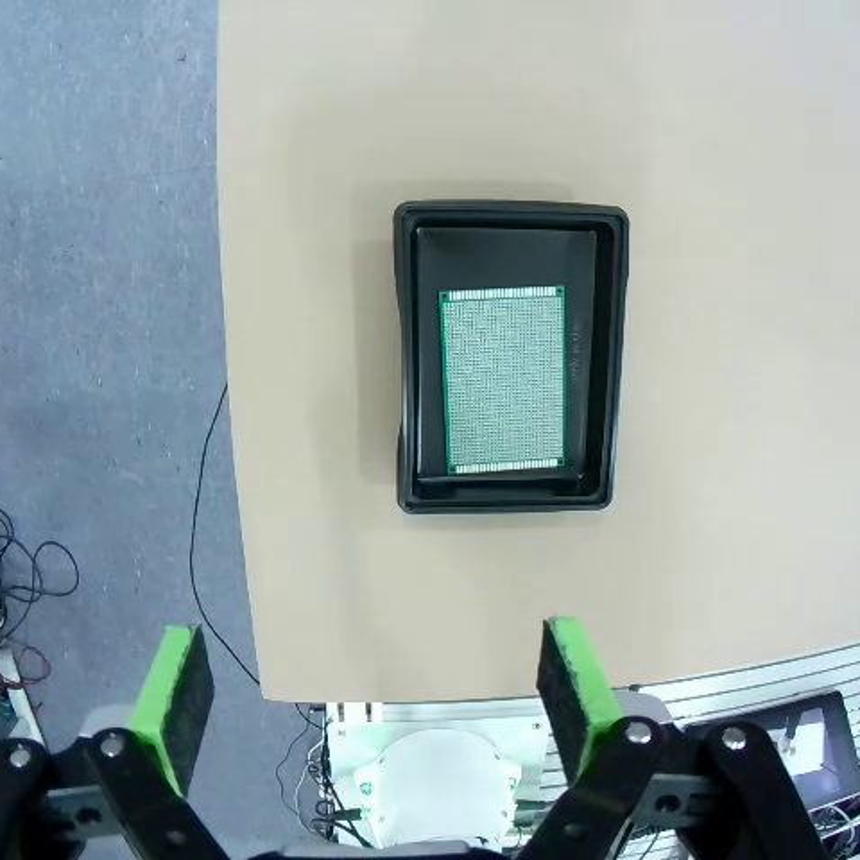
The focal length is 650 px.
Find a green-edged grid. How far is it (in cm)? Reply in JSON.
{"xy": [504, 335], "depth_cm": 39.8}
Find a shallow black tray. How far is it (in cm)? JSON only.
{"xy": [452, 242], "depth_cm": 38.1}
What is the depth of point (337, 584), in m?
0.450
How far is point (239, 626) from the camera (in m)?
1.444
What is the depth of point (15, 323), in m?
1.250
